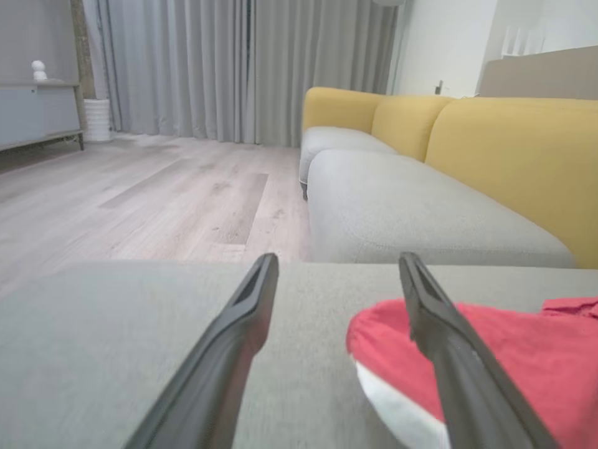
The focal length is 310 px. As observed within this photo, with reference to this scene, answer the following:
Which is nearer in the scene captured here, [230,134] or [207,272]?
[207,272]

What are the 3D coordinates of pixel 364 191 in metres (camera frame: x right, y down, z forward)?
(0.179, -0.091, 0.823)

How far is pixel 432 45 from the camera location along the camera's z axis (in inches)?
89.01

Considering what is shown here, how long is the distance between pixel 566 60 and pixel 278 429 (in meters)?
1.57

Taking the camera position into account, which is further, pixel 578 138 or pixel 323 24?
pixel 323 24

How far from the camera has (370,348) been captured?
18.4 cm

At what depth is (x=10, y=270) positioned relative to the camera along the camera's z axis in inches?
39.82

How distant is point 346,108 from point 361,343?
2.71 meters

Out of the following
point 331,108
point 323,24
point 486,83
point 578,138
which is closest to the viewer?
point 578,138

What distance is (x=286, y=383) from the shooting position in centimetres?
22.6

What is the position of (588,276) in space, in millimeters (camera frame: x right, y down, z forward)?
(472, 84, 429)

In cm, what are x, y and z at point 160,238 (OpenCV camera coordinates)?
(-54.3, 5.7, 127.0)

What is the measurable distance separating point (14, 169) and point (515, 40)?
3.02 m

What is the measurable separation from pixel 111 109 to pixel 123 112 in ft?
0.38

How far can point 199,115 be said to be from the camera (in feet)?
11.50

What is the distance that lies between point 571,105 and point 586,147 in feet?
0.62

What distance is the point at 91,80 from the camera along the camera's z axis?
2738 mm

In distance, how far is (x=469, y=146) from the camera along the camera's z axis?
1179mm

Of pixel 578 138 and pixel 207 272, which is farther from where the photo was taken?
pixel 578 138

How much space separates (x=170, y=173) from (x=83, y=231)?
94.6 centimetres

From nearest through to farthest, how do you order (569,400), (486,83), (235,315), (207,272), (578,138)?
(235,315) < (569,400) < (207,272) < (578,138) < (486,83)

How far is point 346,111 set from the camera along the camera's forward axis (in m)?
2.66

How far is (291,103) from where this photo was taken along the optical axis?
11.370ft
